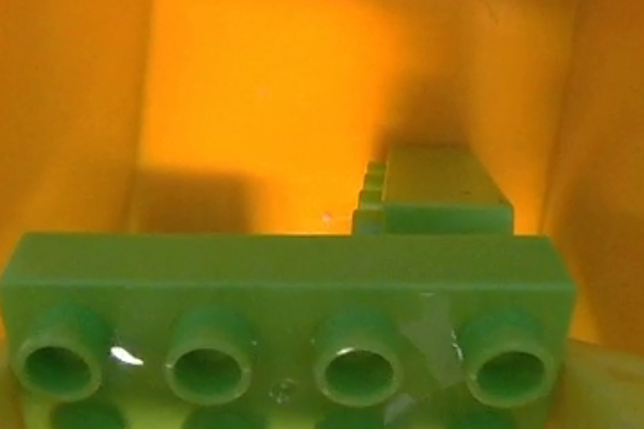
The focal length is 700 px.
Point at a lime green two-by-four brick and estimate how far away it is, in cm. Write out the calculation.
Position in the image: (290, 365)
Opposite edges: (15, 367), (559, 367)
Span in pixels = 559 − 15 = 544 px
Actual span ≈ 6.0 cm
Depth = focal length × actual span / span in pixels = 700 × 6.0 / 544 = 7.7 cm
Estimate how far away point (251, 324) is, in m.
0.08
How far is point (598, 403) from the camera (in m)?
0.07
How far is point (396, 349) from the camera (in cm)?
7.7
